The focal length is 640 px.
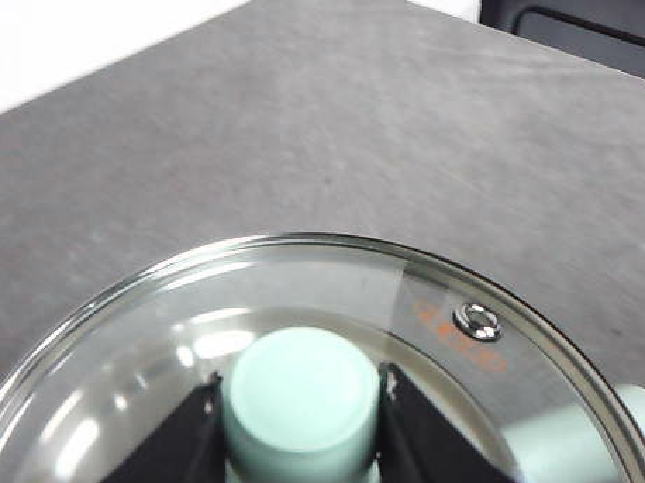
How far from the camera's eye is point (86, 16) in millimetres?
612

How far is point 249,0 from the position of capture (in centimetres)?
80.2

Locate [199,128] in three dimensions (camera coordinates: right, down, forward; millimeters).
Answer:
(-113, -104, 585)

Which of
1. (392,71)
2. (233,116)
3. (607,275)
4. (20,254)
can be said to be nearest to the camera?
(20,254)

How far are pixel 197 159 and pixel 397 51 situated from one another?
0.974 feet

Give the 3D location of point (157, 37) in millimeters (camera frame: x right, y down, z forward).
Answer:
(-182, -225, 699)

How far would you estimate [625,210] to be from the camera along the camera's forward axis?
1.781ft

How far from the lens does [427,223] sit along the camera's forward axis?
0.513m

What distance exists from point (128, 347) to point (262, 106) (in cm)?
48.0

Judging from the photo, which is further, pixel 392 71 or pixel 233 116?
pixel 392 71

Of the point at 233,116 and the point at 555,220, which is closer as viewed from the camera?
the point at 555,220

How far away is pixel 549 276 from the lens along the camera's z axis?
0.479 metres

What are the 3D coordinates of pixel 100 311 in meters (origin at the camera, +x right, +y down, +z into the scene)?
(-0.060, 0.019, 0.172)

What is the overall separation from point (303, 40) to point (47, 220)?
37.7 cm

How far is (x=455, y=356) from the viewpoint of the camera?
0.560 feet

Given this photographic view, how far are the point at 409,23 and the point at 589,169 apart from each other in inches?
12.24

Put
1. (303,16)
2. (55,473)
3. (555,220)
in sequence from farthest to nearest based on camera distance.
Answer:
(303,16)
(555,220)
(55,473)

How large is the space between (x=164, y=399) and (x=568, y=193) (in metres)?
0.470

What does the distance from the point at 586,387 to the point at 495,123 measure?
0.500 meters

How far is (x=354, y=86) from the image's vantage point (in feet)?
2.172

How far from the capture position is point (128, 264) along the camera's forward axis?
0.454 meters

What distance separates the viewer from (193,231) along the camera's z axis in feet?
1.591

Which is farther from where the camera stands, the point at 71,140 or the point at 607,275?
the point at 71,140
